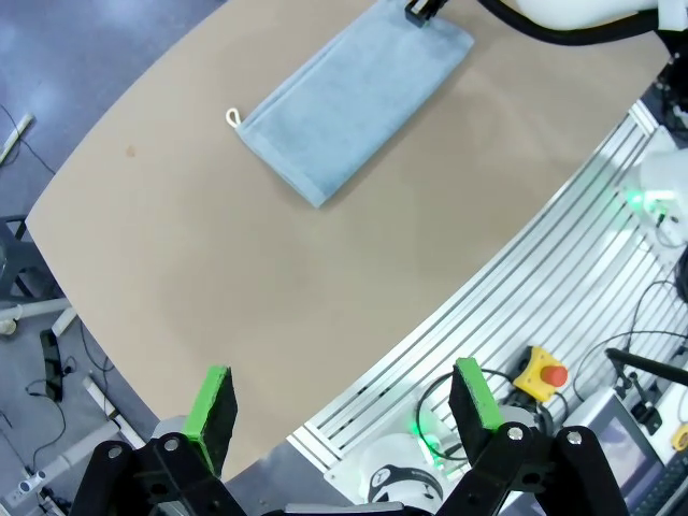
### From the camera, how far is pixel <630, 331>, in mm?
667

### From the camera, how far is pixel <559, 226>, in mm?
668

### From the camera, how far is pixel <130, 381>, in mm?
553

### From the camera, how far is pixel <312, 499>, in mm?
1446

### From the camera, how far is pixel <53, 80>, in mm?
1438

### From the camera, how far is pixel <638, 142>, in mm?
655

